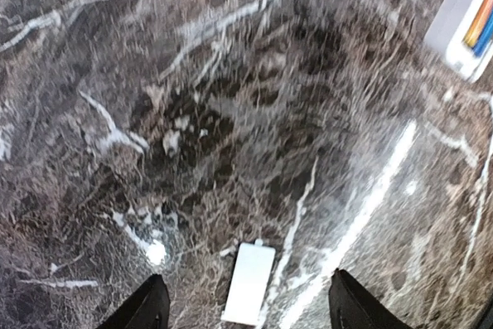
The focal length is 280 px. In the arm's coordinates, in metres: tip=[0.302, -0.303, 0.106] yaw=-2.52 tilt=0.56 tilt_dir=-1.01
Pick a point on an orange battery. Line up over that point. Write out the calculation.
Orange battery: at (477, 26)
Spot straight below the gripper: (243, 237)
Error right in the image ≈ 0.107 m
Error up in the image ≈ 0.103 m
Image right, in the arm's axes = (cos(yaw), sin(yaw)) = (cos(-2.52), sin(-2.52)) = (-0.813, -0.582)
Image up, in the arm's axes = (-sin(yaw), cos(yaw)) = (0.582, -0.813)
Move = error right × image right + error up × image up = 0.107 × (-0.813, -0.582) + 0.103 × (0.582, -0.813) = (-0.027, -0.146) m
New position = tip + move = (0.302, -0.303) + (-0.027, -0.146) = (0.275, -0.449) m
Distance to move = √((-0.027)² + (-0.146)²) = 0.148 m
Already lined up (within 0.02 m)? 0.148 ≥ 0.02, so no
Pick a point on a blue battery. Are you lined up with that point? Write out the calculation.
Blue battery: at (480, 45)
Spot straight below the gripper: (243, 237)
Error right in the image ≈ 0.114 m
Error up in the image ≈ 0.097 m
Image right, in the arm's axes = (cos(yaw), sin(yaw)) = (cos(-2.52), sin(-2.52)) = (-0.813, -0.582)
Image up, in the arm's axes = (-sin(yaw), cos(yaw)) = (0.582, -0.813)
Move = error right × image right + error up × image up = 0.114 × (-0.813, -0.582) + 0.097 × (0.582, -0.813) = (-0.036, -0.145) m
New position = tip + move = (0.302, -0.303) + (-0.036, -0.145) = (0.266, -0.448) m
Distance to move = √((-0.036)² + (-0.145)²) = 0.149 m
Lined up (within 0.02 m)? 0.149 ≥ 0.02, so no
